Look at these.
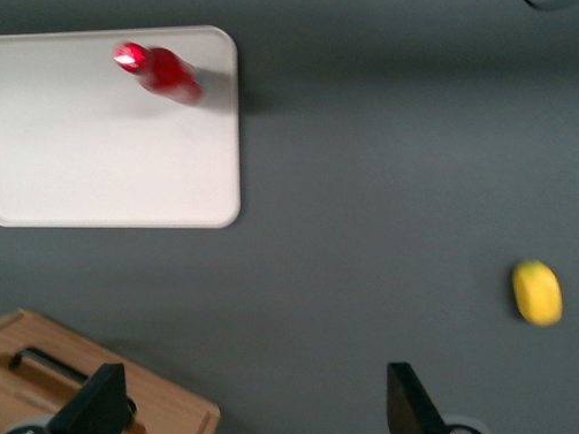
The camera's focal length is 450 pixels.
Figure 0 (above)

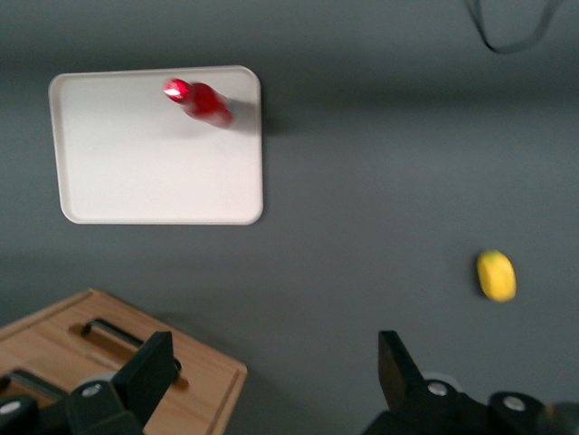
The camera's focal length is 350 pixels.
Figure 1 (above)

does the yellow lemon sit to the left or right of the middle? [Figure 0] right
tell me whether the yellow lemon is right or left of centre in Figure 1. right
